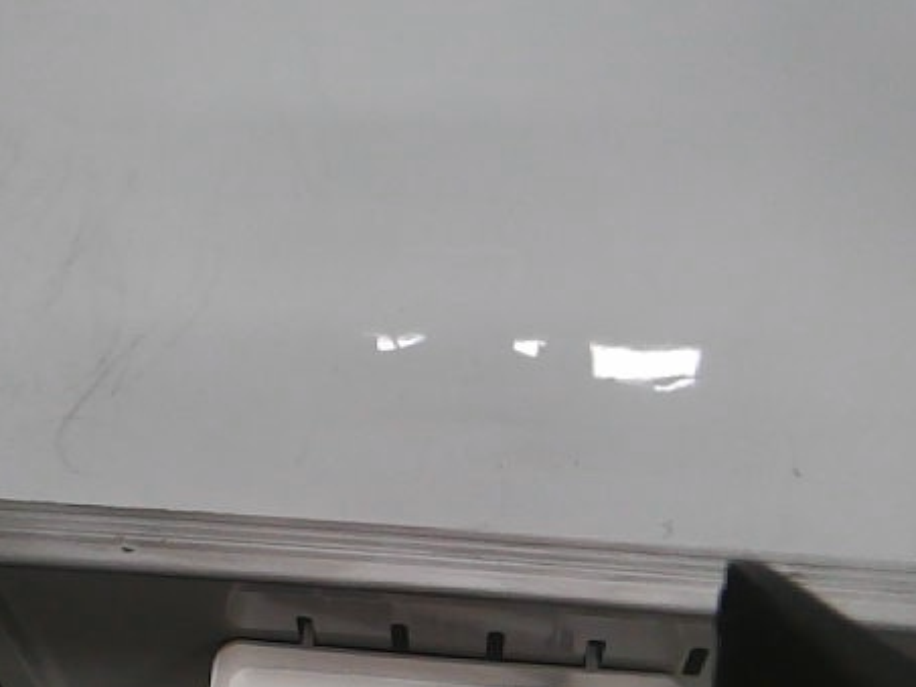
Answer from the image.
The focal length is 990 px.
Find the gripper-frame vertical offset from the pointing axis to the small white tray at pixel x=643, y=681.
19.2 cm down
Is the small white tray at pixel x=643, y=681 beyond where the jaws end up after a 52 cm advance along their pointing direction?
no
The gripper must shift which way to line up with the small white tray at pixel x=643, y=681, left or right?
right
